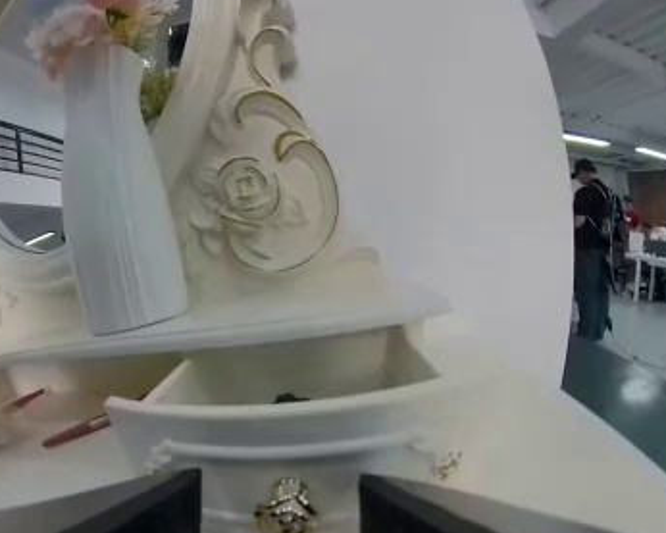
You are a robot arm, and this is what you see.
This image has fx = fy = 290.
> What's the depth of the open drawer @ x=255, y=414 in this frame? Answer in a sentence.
That's 8.9 centimeters.
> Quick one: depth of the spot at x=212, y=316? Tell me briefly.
Somewhere near 20.1 centimeters.
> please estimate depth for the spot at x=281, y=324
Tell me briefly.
15.7 centimeters from the camera.
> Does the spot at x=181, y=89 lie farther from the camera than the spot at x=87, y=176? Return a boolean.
true
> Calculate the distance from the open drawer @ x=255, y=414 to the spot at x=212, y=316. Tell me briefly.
12.9 centimeters
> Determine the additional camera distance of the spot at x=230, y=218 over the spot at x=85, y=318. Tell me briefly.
By about 8.9 centimeters.
